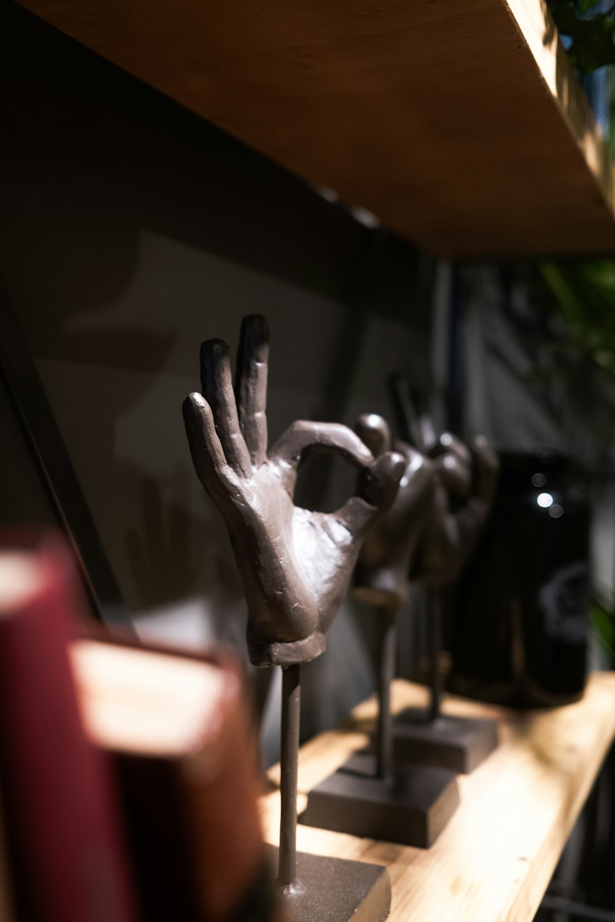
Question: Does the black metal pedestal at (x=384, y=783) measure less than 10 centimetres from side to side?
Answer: yes

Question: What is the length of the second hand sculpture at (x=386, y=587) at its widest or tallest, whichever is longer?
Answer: 24.6 centimetres

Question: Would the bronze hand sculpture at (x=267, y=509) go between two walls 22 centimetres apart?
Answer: yes

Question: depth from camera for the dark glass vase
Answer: 99.5 centimetres

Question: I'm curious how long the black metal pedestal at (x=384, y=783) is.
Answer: 13.2 centimetres

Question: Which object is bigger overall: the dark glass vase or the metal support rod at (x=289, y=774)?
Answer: the dark glass vase

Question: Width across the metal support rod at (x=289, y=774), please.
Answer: 0.7 centimetres

